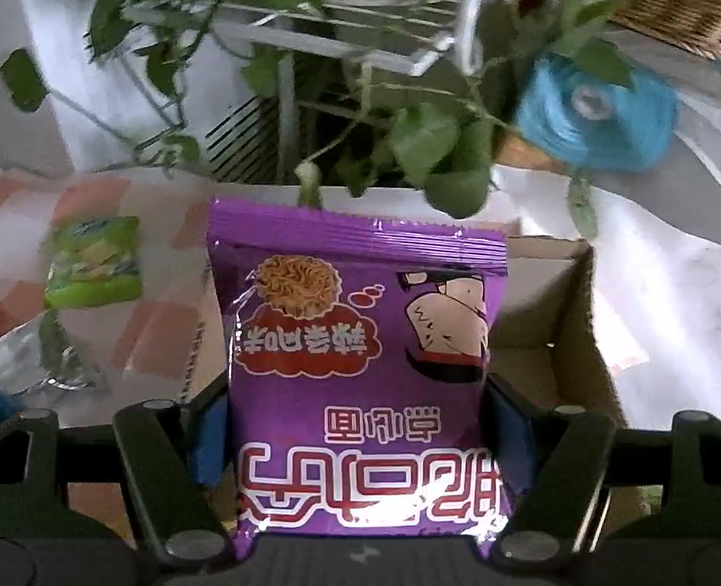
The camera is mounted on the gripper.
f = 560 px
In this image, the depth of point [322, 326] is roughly 12 centimetres.
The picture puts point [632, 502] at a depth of 19 centimetres.
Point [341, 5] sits 31 centimetres from the camera.
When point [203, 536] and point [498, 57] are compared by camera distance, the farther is point [498, 57].
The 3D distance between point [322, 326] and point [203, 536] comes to 7 centimetres.
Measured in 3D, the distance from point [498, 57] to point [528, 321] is 17 centimetres.
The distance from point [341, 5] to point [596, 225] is 24 centimetres.
